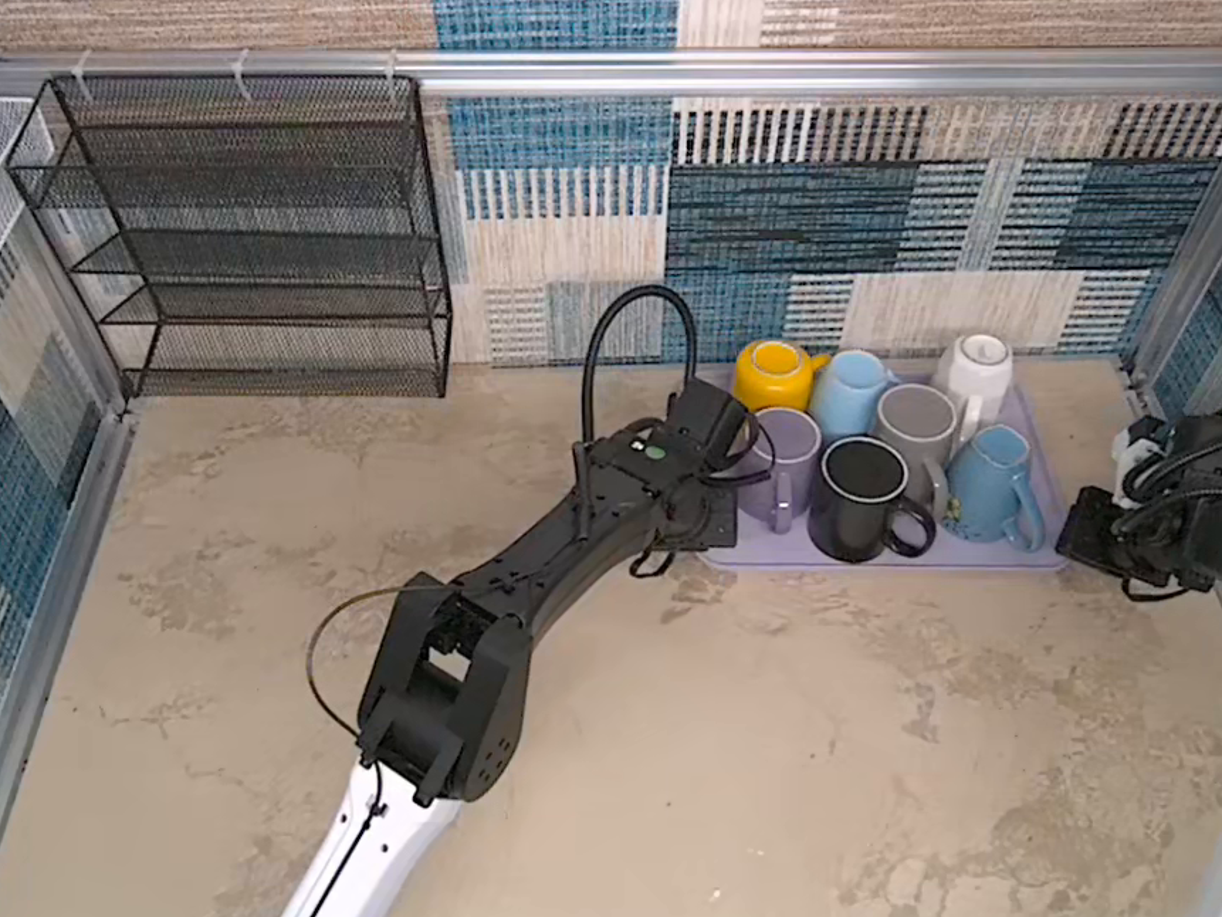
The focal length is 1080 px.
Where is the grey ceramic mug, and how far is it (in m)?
(923, 420), 1.030 m
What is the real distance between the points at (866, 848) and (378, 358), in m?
0.744
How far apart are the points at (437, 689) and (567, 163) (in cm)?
59.5
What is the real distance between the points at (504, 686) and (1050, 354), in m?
0.902
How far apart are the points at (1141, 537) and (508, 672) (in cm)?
58.3
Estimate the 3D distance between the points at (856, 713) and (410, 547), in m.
0.461
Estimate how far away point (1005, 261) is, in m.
1.175
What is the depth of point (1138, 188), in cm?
110.4
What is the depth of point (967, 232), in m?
1.148
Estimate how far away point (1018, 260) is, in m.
1.172
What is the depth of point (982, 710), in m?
0.970
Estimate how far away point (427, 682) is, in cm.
69.3
